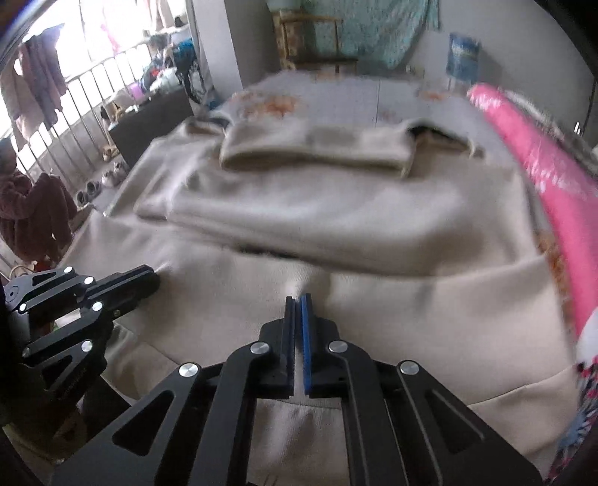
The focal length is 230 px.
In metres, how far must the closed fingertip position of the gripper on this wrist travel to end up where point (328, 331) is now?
0.038

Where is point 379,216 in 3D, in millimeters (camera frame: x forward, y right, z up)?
(150, 57, 20)

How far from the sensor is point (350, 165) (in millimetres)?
198

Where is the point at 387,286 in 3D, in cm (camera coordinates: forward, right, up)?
(13.3, 5.6, -2.5)

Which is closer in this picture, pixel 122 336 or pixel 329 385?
pixel 329 385

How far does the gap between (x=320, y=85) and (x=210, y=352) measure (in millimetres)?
547

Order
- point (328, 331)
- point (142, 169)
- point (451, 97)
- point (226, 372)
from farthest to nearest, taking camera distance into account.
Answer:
point (451, 97) > point (142, 169) > point (328, 331) > point (226, 372)

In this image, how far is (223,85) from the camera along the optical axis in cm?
139.0

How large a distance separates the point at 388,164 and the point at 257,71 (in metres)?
1.810

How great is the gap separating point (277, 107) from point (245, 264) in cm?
33.5

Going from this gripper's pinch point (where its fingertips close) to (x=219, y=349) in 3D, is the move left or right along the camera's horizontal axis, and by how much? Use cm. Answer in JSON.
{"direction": "left", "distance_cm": 4.6}

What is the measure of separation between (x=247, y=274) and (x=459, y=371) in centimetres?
14.6

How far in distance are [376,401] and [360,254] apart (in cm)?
10.0

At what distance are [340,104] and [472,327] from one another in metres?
0.388

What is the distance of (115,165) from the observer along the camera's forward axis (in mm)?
1210

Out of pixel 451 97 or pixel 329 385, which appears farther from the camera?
pixel 451 97

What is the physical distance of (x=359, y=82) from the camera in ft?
1.464

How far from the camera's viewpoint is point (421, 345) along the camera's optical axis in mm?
107

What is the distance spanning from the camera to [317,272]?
0.467 ft

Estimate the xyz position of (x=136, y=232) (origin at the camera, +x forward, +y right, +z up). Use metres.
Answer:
(0.180, -0.151, 0.013)

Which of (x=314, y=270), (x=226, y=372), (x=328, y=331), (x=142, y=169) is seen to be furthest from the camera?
(x=142, y=169)

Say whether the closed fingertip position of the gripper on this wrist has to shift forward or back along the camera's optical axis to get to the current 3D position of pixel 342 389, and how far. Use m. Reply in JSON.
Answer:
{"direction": "back", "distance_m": 0.064}

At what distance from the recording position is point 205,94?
1.485 metres

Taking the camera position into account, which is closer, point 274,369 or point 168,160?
point 274,369

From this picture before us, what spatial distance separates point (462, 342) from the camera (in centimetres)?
10.1

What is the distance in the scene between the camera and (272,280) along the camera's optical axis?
0.142 m

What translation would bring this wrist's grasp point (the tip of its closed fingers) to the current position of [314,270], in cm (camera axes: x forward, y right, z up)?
(1.4, 1.0, 2.2)
